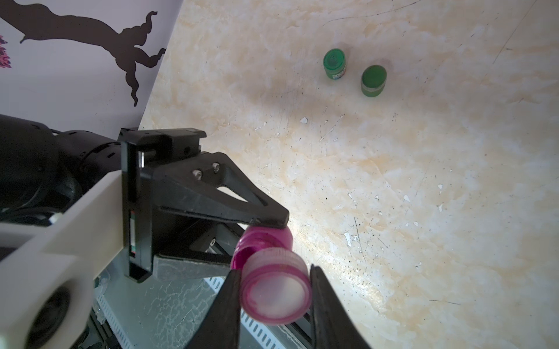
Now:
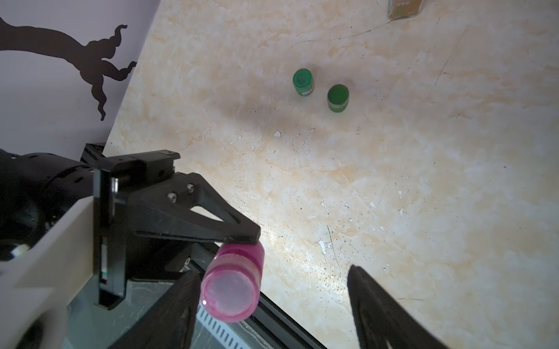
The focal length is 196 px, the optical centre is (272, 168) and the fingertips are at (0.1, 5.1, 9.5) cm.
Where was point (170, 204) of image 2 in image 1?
[195, 181]
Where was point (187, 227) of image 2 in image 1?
[211, 206]
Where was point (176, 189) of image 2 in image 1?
[201, 167]
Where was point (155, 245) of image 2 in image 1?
[181, 223]
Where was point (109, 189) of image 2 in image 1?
[136, 163]
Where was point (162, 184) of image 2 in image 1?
[187, 160]
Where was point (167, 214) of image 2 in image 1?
[192, 191]
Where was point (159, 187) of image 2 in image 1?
[185, 164]
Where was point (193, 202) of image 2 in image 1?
[218, 181]
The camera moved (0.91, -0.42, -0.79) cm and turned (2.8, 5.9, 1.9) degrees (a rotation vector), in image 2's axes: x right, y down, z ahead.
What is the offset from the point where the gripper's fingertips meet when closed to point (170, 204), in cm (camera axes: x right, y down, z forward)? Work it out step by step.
In image 1: (195, 181)
Lens distortion: small
Without the rotation = (195, 181) rotated by (-2.8, -5.9, -1.9) degrees = (171, 195)
Shift in y = 195 − 204 = -9 px, too small to triangulate
Estimated depth ≈ 12.4 cm
Right of the camera ≈ -6.5 cm
Down from the camera ≈ 2.1 cm
From the fingertips = (right, down, depth) − fingertips = (-6.5, 2.1, 12.4) − (0.1, 5.1, 9.5) = (-6.6, -3.0, 2.9) cm
Between the fingers? no
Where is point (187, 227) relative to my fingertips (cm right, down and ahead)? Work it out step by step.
In image 1: (211, 206)
Lens distortion: small
Without the rotation = (211, 206) rotated by (-2.8, -5.9, -1.9) degrees = (189, 220)
Shift in y = 220 − 227 = -7 px, too small to triangulate
Estimated depth ≈ 12.0 cm
Right of the camera ≈ -5.2 cm
Down from the camera ≈ 3.4 cm
From the fingertips = (right, down, depth) − fingertips = (-5.2, 3.4, 12.0) − (0.1, 5.1, 9.5) = (-5.3, -1.7, 2.5) cm
Between the fingers? no
